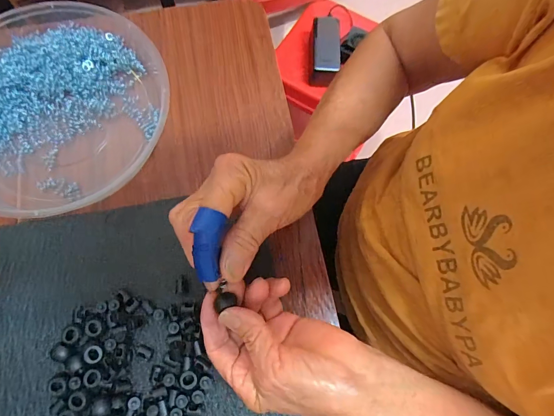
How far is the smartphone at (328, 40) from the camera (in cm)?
64.2
